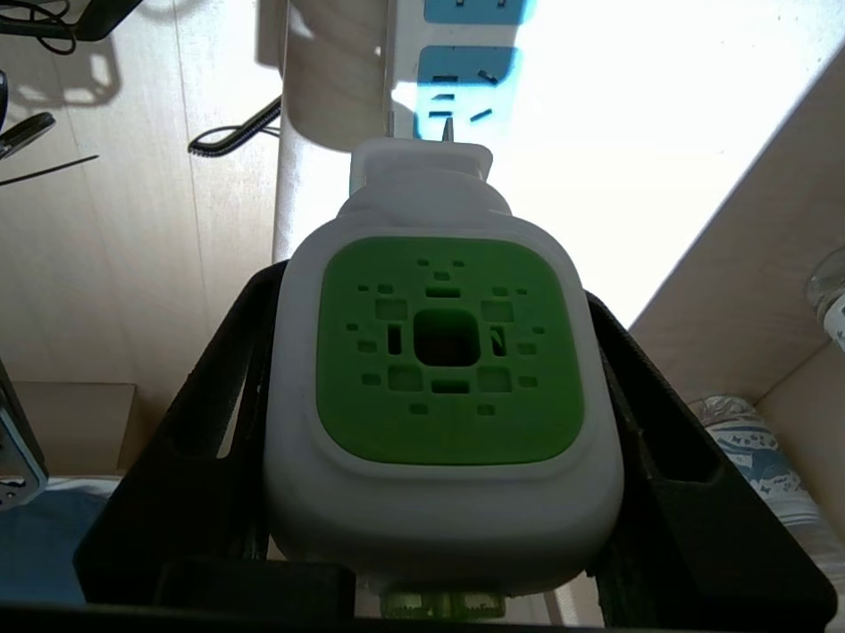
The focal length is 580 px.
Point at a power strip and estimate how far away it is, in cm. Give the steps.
Pixel: (455, 67)
Edge pixels: (387, 58), (524, 69)
Size in the image = √((524 - 387)² + (69 - 58)²) = 137 px
Real size ≈ 5.3 cm
Depth = focal length · real size / size in the image = 580 · 5.3 / 137 = 22.4 cm
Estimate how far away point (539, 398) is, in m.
0.079
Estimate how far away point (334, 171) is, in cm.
26.2
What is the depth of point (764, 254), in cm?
30.7
